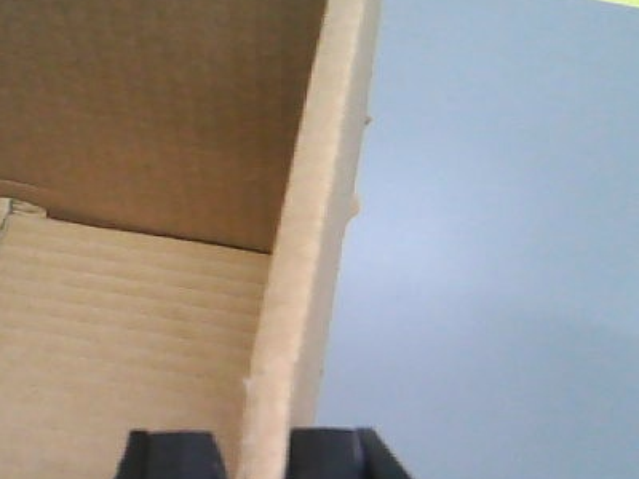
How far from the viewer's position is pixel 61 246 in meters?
0.340

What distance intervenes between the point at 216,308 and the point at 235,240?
0.031 meters

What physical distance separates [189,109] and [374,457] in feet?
0.613

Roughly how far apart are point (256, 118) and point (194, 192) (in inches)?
1.98

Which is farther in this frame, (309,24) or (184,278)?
(184,278)

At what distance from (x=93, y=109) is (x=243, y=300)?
109 mm

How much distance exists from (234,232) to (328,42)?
214 mm

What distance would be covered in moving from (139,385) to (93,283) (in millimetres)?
52

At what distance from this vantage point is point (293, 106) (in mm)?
268

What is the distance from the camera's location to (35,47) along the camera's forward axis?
0.808 ft

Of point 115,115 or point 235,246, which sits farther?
point 235,246

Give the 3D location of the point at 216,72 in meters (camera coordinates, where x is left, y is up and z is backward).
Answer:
(0.032, 0.052, -0.244)

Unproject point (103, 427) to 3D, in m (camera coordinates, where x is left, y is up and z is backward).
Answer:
(0.084, -0.073, -0.298)

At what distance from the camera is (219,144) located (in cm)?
28.5

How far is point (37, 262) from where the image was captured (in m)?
0.336

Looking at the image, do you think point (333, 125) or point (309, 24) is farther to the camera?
point (309, 24)

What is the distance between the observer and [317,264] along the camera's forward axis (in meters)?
0.110

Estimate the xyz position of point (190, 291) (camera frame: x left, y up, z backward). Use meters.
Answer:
(0.056, -0.022, -0.337)

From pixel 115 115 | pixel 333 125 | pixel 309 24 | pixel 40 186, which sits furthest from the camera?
pixel 40 186

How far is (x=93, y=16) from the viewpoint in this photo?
232 millimetres

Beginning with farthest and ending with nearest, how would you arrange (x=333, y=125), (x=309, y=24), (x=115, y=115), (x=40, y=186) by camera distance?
(x=40, y=186), (x=115, y=115), (x=309, y=24), (x=333, y=125)

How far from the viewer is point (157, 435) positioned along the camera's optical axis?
0.100 m

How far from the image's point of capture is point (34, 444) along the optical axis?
28.9cm
